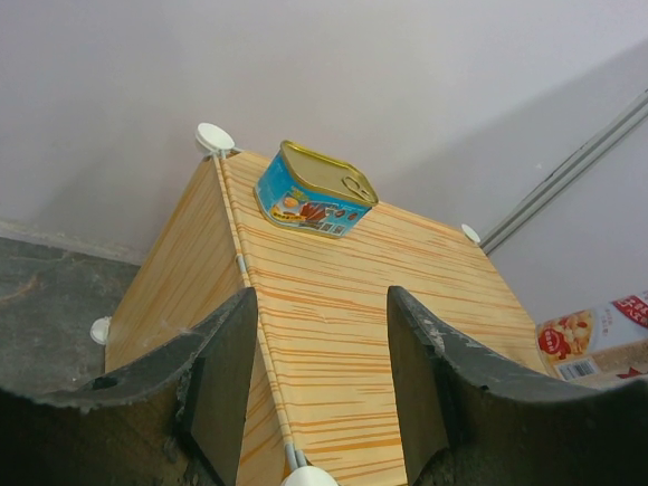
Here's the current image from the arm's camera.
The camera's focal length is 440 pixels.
Checking the point at (x=219, y=3) against the point at (x=97, y=342), the one with less depth is the point at (x=219, y=3).
The picture puts the point at (x=193, y=129) at a depth of 54 cm.
The range from the camera to the point at (x=440, y=211) is 82 cm.
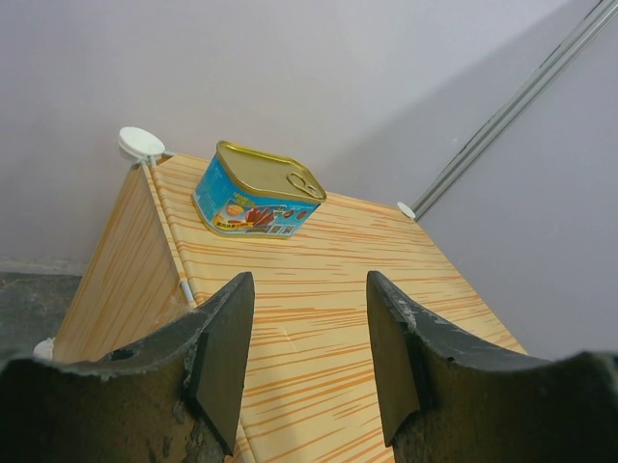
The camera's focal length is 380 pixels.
Checking the point at (x=205, y=150) against the point at (x=399, y=357), the one with less depth is the point at (x=399, y=357).
The picture puts the point at (x=224, y=205) at a depth of 27 cm.
The range from the camera to the point at (x=24, y=21) is 33 cm.
